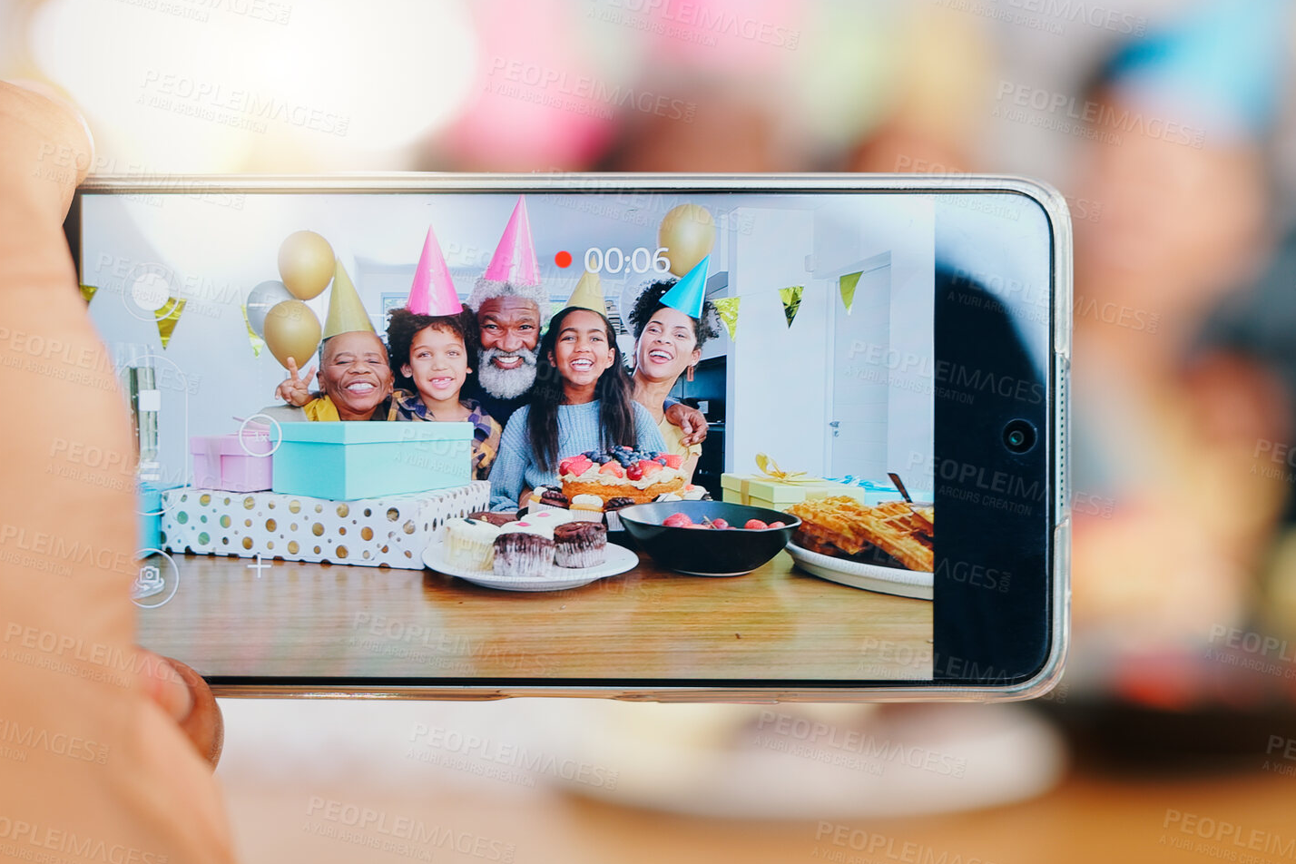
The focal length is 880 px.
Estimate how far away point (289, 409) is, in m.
0.140
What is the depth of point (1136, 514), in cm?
15.9
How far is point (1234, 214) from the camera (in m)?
0.157
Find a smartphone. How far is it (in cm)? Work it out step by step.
Position in the image: (596, 436)
Edge pixels: (130, 407), (1063, 457)
Apparent size = sqrt((1063 - 130)^2 + (457 - 407)^2) = 934 px
Real size: about 14.8 cm
Distance = focal length * real size / apparent size = 880 * 14.8 / 934 = 13.9 cm
